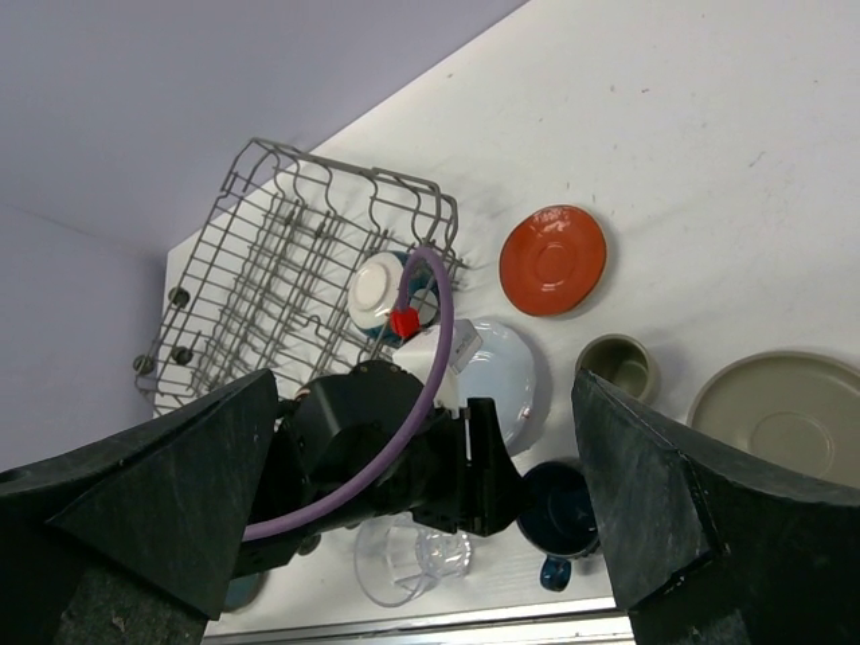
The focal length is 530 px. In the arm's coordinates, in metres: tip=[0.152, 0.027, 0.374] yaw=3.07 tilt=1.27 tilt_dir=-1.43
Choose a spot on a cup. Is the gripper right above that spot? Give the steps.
Cup: pixel (620, 359)
Going straight down, the gripper lands at: (692, 462)
Offset right in the picture ≈ -0.044 m
Offset up in the picture ≈ 0.090 m
Picture right, in the arm's axes = (cos(yaw), sin(yaw)) = (cos(3.07), sin(3.07)) = (-0.997, 0.072)
Picture up, in the arm's axes = (-sin(yaw), cos(yaw)) = (-0.072, -0.997)
Move = offset right × picture right + offset up × picture up = -0.044 × (-0.997, 0.072) + 0.090 × (-0.072, -0.997) = (0.037, -0.093) m
New position = tip + move = (0.152, 0.027) + (0.037, -0.093) = (0.189, -0.066) m
Distance to move = √(0.037² + (-0.093)²) = 0.100 m
Lined up (within 0.02 m)? 0.100 ≥ 0.02, so no
